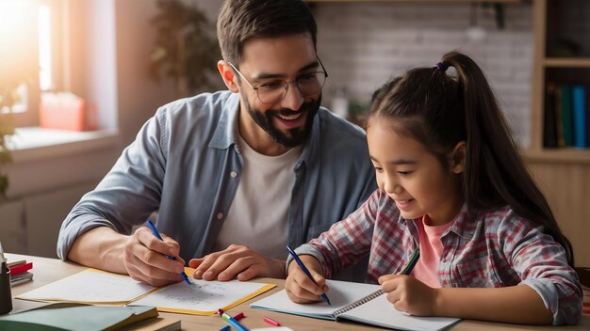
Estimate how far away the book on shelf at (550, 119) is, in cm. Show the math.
Edge pixels: (549, 82), (550, 147)
True span ≈ 30.6 cm
Apparent span = √((550 - 549)² + (147 - 82)²) = 65 px
Focal length ≈ 820 px
Depth = focal length · true span / apparent span = 820 · 30.6 / 65 = 386.0 cm
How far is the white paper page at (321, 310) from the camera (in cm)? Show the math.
Edge pixels: (250, 306), (379, 287)
True span ≈ 24.7 cm
Apparent span = √((379 - 250)² + (306 - 287)²) = 130 px
Depth = focal length · true span / apparent span = 820 · 24.7 / 130 = 155.8 cm
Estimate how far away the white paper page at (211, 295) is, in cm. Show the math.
Edge pixels: (130, 303), (275, 285)
True span ≈ 28.7 cm
Apparent span = √((275 - 130)² + (303 - 285)²) = 146 px
Depth = focal length · true span / apparent span = 820 · 28.7 / 146 = 161.2 cm
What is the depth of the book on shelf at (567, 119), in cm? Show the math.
Edge pixels: (565, 84), (567, 146)
True span ≈ 29.1 cm
Apparent span = √((567 - 565)² + (146 - 84)²) = 62 px
Depth = focal length · true span / apparent span = 820 · 29.1 / 62 = 384.9 cm
